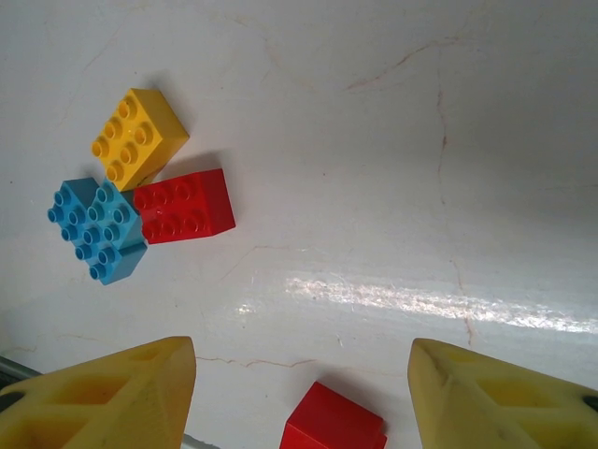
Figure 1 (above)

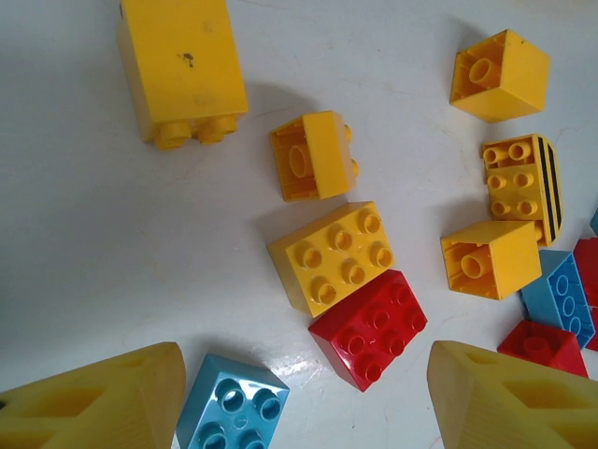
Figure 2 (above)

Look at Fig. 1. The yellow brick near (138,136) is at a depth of 18.4 centimeters.
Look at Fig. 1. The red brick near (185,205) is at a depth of 18.2 centimeters.
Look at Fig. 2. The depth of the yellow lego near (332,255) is 15.3 centimeters.
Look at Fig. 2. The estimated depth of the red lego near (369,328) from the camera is 16.3 centimeters.
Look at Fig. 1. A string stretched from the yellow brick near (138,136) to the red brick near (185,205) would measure 4.3 centimeters.
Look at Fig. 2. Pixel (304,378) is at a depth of 17.0 centimeters.
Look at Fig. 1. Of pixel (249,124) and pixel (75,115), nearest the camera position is pixel (249,124).
